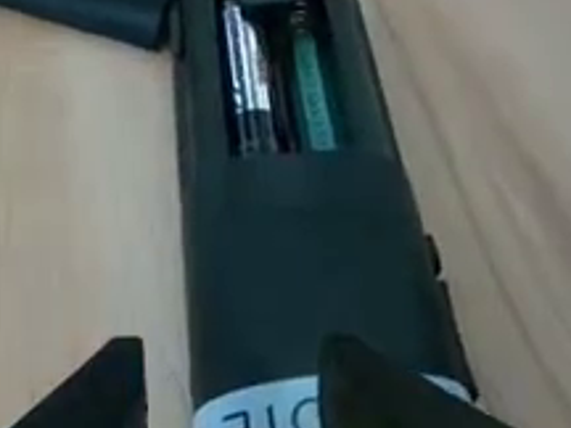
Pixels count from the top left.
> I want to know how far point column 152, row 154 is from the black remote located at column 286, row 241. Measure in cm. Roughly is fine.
5 centimetres
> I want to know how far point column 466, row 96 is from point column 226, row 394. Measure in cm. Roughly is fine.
9 centimetres
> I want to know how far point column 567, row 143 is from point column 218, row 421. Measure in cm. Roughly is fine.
10 centimetres
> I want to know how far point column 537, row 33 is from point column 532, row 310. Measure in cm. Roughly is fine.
7 centimetres
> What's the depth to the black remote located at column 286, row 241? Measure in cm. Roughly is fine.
14 centimetres
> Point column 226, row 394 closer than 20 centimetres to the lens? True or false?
True
